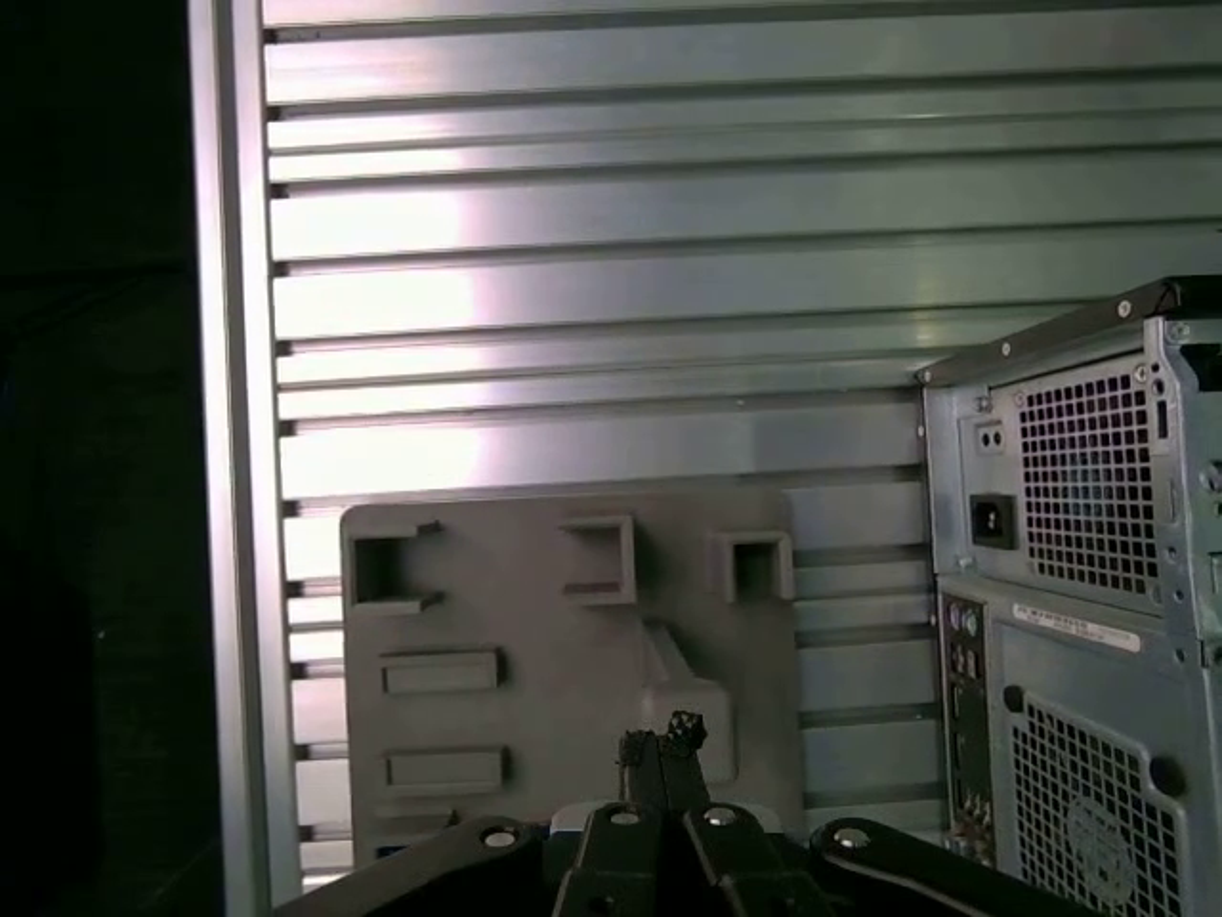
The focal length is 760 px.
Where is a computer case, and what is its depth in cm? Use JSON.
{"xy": [1075, 428], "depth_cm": 27.5}
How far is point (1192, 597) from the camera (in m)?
0.21
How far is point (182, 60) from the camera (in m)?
1.18
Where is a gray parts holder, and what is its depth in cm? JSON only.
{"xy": [520, 631], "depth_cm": 36.3}
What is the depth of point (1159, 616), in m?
0.23
